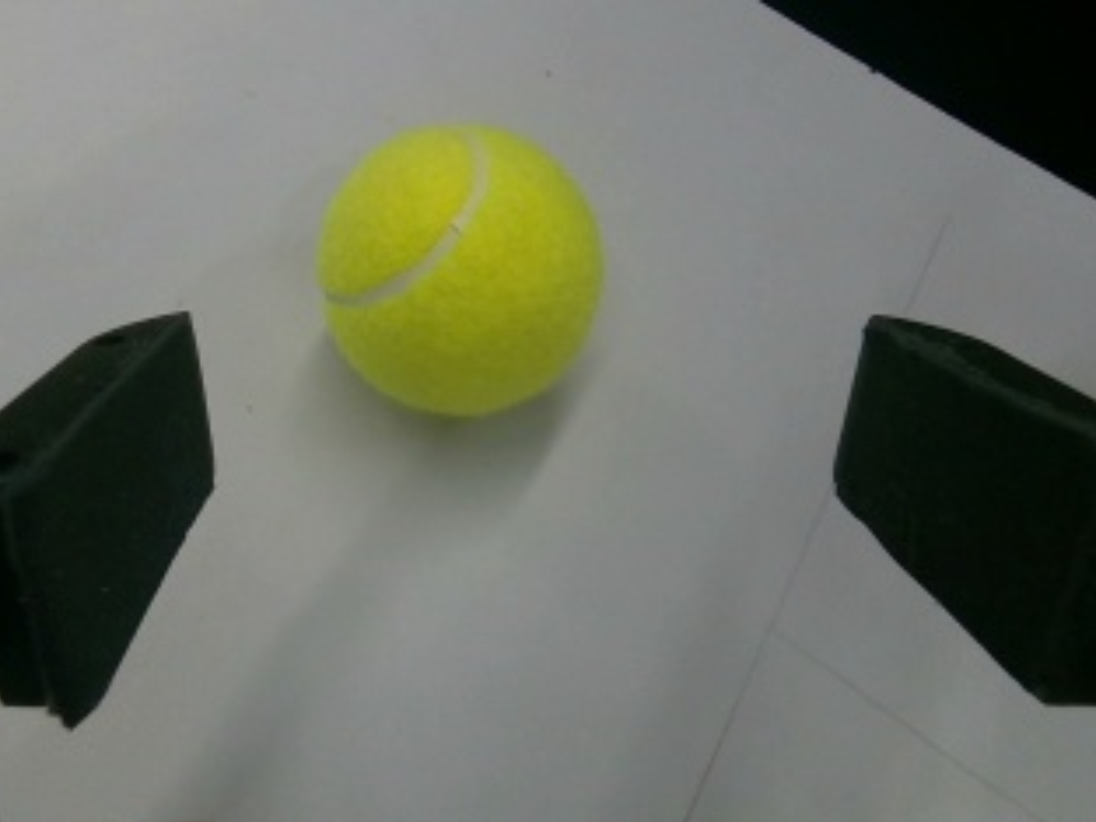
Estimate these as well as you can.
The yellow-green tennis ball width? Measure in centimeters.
6.1 cm.
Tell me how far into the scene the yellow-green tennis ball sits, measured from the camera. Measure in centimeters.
15.0 cm.
